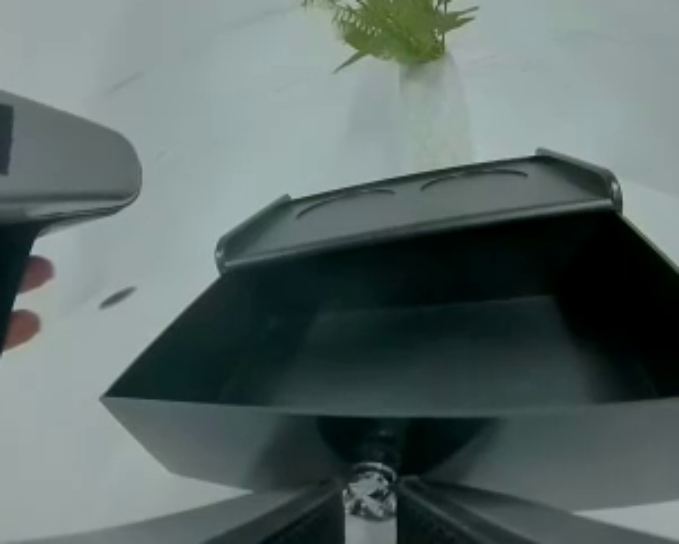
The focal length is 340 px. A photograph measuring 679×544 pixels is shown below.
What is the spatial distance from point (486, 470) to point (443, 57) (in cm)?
32.7

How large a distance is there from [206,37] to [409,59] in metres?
0.300

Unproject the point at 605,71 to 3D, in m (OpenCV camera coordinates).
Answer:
(0.370, -0.301, 0.379)

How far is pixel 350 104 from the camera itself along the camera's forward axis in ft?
1.442

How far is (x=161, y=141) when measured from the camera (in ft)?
1.557

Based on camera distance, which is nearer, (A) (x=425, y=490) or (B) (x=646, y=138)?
(A) (x=425, y=490)

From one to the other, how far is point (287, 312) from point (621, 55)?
0.573 m

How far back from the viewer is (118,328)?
0.380m

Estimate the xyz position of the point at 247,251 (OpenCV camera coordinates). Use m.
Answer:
(-0.057, -0.013, 0.210)

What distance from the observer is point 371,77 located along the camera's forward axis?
1.389 ft

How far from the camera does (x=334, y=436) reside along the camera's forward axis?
10.5 cm

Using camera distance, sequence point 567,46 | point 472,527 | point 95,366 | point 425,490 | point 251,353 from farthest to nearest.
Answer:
point 567,46 > point 95,366 > point 251,353 > point 425,490 > point 472,527

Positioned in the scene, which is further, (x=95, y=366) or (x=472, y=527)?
(x=95, y=366)

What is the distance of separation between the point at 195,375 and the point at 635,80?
64.8 cm

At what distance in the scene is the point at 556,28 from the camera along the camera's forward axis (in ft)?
1.211

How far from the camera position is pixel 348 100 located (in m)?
0.437

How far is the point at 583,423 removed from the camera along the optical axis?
85mm

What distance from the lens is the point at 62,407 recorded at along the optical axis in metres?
0.265

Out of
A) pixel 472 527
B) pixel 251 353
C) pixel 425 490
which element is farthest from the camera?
pixel 251 353

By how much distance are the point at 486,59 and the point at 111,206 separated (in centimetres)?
48.1

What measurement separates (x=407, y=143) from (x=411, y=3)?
0.419 ft

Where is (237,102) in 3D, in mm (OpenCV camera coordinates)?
(-140, -234, 448)

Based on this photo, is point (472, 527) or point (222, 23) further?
point (222, 23)
